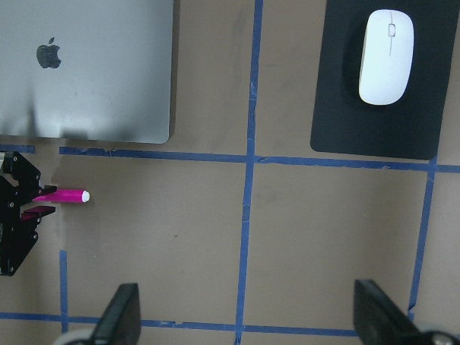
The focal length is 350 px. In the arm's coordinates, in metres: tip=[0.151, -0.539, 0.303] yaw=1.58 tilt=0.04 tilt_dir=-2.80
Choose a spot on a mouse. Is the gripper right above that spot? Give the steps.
Mouse: pixel (389, 30)
Where the gripper would land: (230, 188)
Error right in the picture ~ 0.190 m
Error up in the picture ~ 0.189 m
Picture right, in the arm's axes = (cos(yaw), sin(yaw)) = (cos(1.58), sin(1.58)) = (-0.009, 1.000)
Picture up, in the arm's axes = (-sin(yaw), cos(yaw)) = (-1.000, -0.009)
Move = error right * picture right + error up * picture up = 0.190 * (-0.009, 1.000) + 0.189 * (-1.000, -0.009) = (-0.191, 0.188) m
Goal = tip + move = (0.151, -0.539) + (-0.191, 0.188) = (-0.040, -0.351) m
Distance to move = sqrt((-0.191)**2 + 0.188**2) = 0.268 m
Lined up (within 0.02 m)? 0.268 >= 0.02, so no
